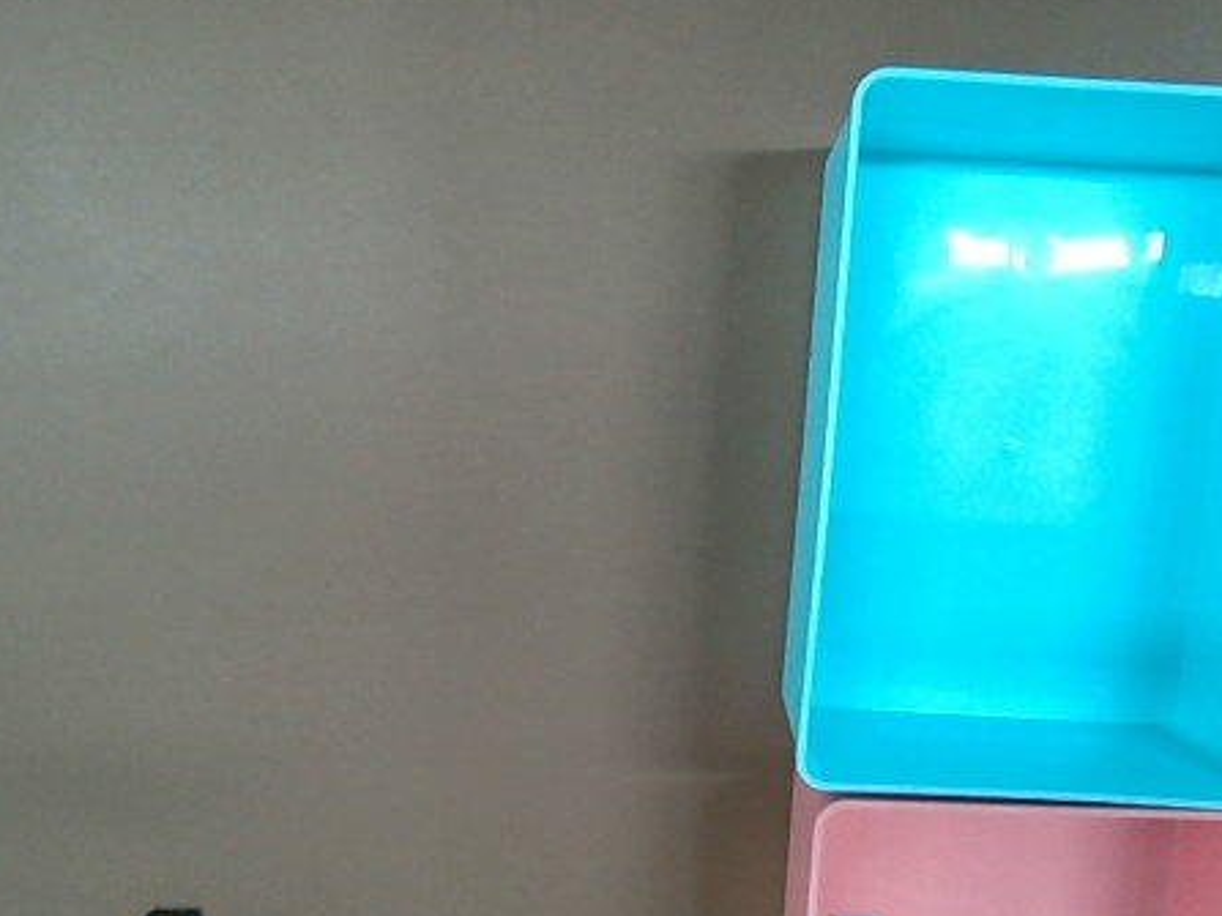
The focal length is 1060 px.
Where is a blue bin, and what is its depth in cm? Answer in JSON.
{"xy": [1108, 291], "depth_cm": 55.8}
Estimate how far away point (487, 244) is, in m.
0.55
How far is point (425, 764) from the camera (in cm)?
59.7
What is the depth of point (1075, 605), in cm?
58.3
